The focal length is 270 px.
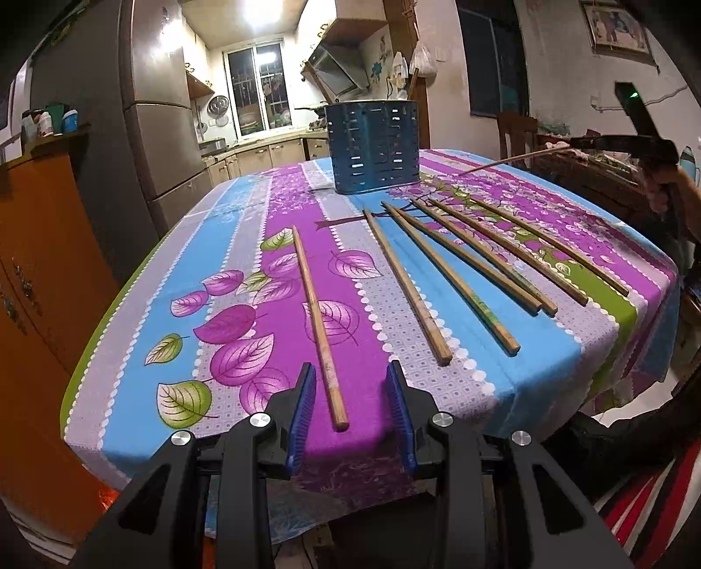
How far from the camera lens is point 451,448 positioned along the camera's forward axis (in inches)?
2.44

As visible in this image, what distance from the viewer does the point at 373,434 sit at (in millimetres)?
108

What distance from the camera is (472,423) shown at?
11.3 cm

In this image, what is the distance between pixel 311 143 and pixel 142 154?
1.847 m

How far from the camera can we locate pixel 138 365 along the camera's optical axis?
0.492 feet

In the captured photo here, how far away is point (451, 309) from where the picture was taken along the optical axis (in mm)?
164

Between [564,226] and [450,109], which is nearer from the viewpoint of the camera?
[564,226]

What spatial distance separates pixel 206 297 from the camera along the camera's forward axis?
207 millimetres

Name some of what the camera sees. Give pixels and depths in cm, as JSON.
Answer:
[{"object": "blue perforated utensil holder", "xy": [372, 147], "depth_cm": 34.3}, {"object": "table", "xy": [131, 349], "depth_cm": 16.3}]

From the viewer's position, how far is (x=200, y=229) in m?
0.359

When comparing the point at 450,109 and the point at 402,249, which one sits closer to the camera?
the point at 402,249

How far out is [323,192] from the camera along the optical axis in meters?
0.404

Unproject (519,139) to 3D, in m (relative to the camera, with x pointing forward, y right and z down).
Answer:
(1.487, 1.298, -1.214)

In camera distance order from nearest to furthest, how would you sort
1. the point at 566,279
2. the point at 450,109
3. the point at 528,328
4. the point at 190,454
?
the point at 190,454 < the point at 528,328 < the point at 566,279 < the point at 450,109

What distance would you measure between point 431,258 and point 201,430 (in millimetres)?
203

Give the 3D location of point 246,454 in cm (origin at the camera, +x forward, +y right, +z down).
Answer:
(6.0, -2.8, 4.2)

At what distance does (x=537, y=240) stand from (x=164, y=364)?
1.148 ft

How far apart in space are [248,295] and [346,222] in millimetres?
143
